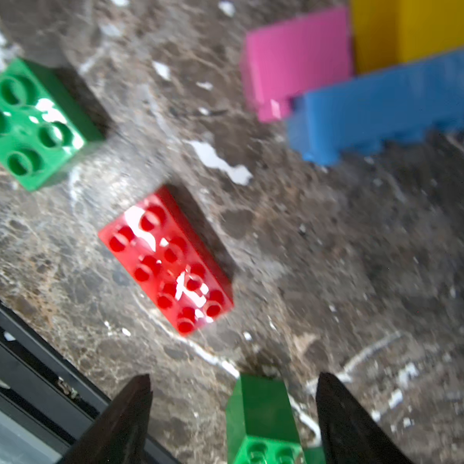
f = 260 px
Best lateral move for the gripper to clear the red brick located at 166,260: right.
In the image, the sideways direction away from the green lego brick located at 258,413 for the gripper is left.
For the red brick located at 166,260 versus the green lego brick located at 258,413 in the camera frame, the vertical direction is up.
